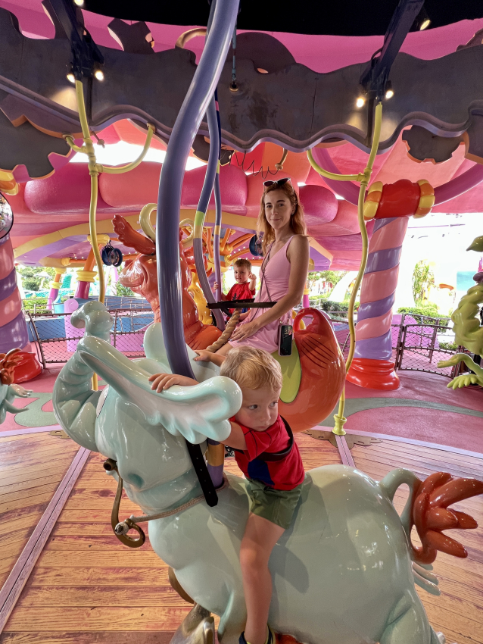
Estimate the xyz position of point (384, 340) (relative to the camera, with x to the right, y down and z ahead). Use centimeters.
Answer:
(151, 20, 351)

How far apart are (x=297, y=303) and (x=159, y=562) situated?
1.01m

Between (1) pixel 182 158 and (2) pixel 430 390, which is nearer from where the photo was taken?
(1) pixel 182 158

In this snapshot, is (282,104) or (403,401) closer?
(282,104)

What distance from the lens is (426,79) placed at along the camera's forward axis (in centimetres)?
143

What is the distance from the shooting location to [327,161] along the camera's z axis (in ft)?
8.34

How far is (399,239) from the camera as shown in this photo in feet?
10.9

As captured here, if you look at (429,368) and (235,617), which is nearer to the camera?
(235,617)

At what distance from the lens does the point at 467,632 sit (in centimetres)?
95

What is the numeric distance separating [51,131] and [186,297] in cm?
92

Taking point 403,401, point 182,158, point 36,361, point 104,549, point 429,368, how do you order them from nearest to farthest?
point 182,158, point 104,549, point 403,401, point 36,361, point 429,368

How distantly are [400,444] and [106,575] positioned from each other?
1843 mm

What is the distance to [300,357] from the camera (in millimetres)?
1259

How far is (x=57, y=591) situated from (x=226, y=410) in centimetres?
111

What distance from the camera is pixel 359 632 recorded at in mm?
605

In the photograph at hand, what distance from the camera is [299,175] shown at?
421cm

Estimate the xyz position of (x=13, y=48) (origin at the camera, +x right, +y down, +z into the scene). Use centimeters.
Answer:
(-86, -103, 125)

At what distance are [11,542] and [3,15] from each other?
1.96m

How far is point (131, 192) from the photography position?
12.3ft

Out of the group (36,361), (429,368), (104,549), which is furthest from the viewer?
(429,368)

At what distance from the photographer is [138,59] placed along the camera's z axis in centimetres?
134

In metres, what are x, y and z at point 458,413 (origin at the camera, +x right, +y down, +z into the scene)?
(1.95, 0.82, 2.99)

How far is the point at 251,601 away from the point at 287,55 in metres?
1.91
